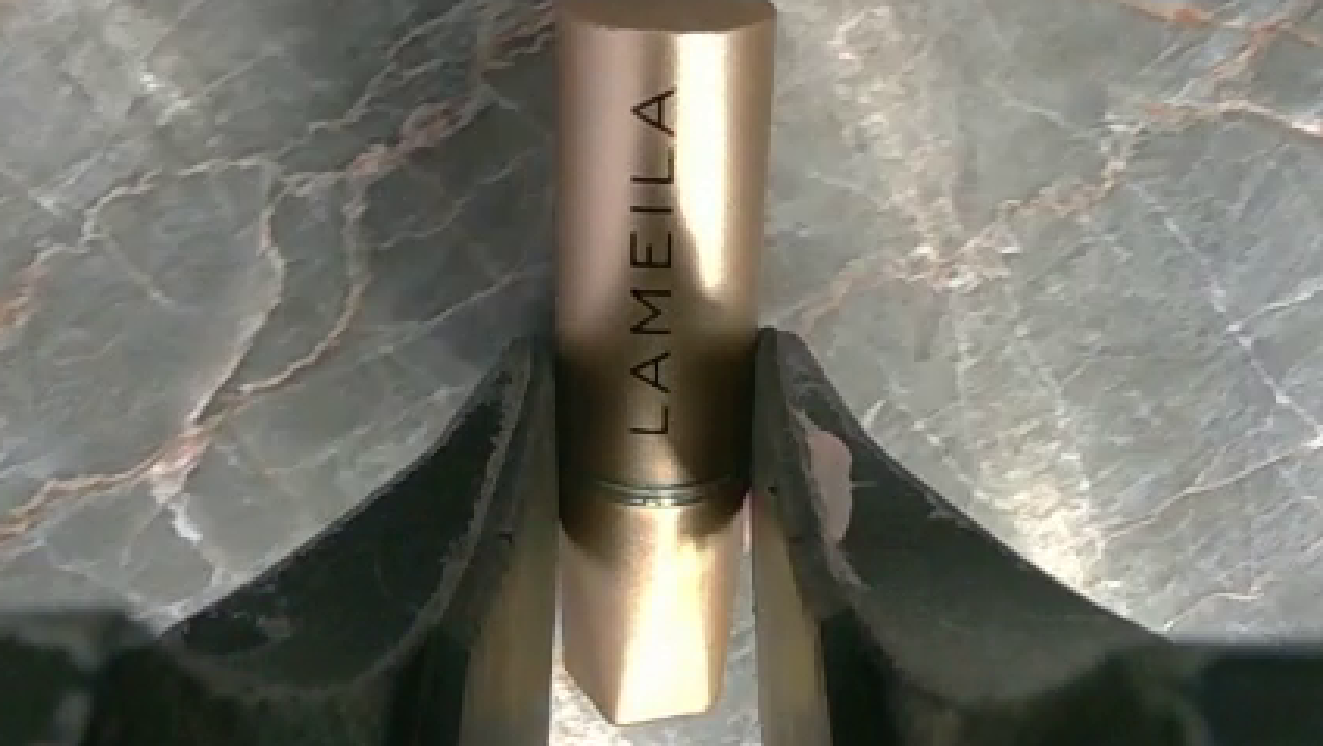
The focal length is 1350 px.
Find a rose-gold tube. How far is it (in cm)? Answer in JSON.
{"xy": [666, 42], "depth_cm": 12.0}
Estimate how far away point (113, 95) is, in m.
0.133
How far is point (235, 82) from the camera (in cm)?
13.5
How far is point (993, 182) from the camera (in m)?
0.155
